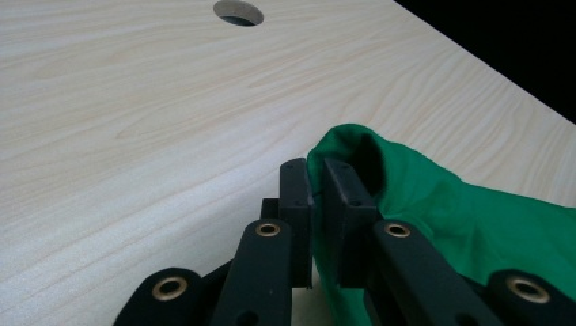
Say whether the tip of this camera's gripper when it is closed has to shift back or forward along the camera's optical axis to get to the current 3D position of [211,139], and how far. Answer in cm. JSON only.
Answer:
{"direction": "forward", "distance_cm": 7.7}

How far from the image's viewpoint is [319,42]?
0.973 feet

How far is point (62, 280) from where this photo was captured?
125mm

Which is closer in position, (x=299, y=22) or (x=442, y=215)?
(x=442, y=215)

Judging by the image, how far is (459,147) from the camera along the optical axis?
25.3 centimetres

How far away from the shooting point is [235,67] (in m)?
0.24

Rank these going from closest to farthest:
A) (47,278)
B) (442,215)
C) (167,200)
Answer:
(47,278), (167,200), (442,215)

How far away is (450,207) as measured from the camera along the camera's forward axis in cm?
19.3

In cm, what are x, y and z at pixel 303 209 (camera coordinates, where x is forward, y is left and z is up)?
(7.9, -0.4, -1.2)

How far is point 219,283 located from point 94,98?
0.581ft

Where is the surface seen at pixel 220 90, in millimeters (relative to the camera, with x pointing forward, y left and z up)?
(220, 50, 54)

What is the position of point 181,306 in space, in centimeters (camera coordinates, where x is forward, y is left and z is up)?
(5.3, 1.9, -2.6)

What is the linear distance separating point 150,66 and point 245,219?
0.14 metres

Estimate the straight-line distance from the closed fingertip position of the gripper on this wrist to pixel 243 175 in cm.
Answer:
7.6

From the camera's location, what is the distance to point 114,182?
0.16 m

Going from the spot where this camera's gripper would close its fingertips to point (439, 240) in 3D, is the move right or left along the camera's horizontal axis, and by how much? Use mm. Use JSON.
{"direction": "right", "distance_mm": 88}

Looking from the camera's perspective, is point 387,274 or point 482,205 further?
point 482,205

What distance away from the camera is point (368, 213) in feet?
0.25

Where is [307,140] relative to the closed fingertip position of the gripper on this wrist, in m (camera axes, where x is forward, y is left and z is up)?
(0.098, -0.004, 0.024)

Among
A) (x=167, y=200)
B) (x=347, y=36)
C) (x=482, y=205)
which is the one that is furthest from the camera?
(x=347, y=36)

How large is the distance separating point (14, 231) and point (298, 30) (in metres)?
0.27

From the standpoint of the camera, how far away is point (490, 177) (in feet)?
0.79

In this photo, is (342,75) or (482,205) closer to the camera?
(482,205)

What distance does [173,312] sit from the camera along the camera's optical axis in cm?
5.1

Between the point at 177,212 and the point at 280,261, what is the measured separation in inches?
4.40

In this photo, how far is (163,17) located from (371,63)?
20.0 cm

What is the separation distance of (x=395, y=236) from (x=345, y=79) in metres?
0.23
